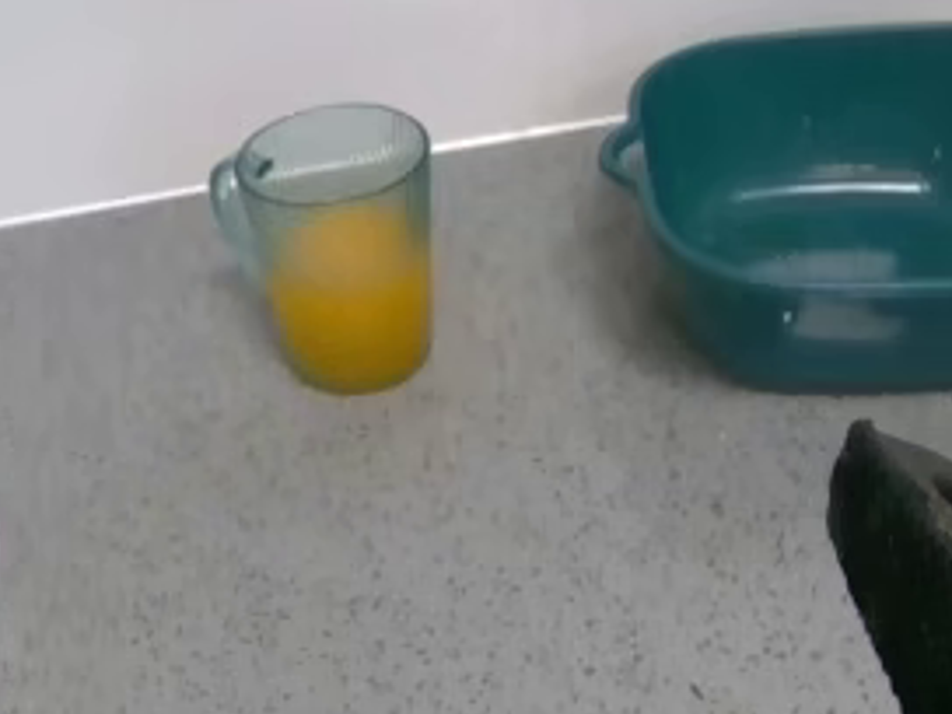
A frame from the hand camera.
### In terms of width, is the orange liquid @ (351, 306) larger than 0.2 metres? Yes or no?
no

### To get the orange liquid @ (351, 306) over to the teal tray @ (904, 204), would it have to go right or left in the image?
right

